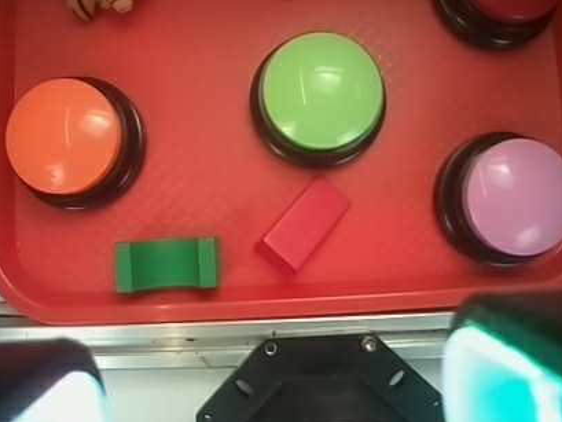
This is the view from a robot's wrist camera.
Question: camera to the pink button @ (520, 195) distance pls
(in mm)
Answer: Depth: 264 mm.

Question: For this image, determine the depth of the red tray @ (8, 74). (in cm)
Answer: 29.6 cm or so.

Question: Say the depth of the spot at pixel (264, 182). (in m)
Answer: Maybe 0.295 m.

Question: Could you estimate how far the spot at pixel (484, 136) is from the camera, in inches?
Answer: Its depth is about 11.4 in.

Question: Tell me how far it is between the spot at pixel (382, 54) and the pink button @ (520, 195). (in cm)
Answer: I'd say 12.6 cm.

